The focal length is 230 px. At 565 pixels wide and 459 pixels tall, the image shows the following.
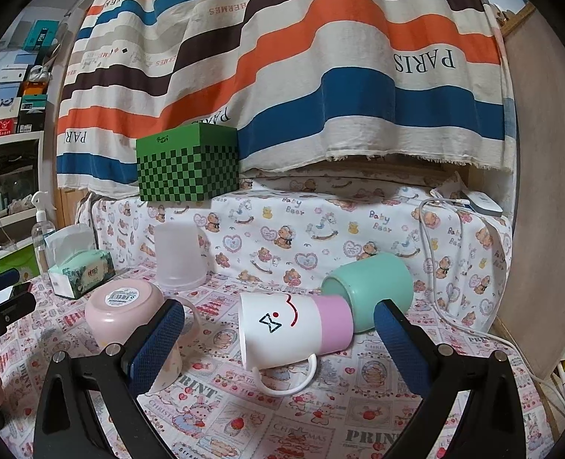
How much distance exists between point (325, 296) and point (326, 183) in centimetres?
25.7

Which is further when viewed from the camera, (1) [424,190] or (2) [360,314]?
(1) [424,190]

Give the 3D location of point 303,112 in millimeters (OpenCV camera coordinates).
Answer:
(32, -179, 315)

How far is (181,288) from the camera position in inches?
13.79

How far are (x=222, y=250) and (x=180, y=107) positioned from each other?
0.327 meters

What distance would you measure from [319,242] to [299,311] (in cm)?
16.5

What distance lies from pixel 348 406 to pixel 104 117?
0.749 meters

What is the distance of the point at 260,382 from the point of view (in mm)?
163

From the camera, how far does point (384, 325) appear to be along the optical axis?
9.6 centimetres

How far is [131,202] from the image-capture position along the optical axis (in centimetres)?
45.1

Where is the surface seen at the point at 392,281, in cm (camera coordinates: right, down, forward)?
(12.7, 5.9, 23.7)

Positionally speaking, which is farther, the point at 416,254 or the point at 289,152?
the point at 289,152

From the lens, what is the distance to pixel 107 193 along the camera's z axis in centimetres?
45.8

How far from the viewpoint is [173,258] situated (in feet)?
1.176

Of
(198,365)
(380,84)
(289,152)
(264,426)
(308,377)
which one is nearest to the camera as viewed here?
(264,426)

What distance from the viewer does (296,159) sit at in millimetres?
351

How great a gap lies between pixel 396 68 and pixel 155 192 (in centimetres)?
49.1

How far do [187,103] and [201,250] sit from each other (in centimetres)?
31.9

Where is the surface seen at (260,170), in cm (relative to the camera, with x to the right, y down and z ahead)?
(-4.5, -12.1, 46.0)

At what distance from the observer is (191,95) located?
401 millimetres

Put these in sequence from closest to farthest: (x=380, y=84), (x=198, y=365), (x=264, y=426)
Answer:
1. (x=264, y=426)
2. (x=198, y=365)
3. (x=380, y=84)

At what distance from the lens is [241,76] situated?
0.361 meters
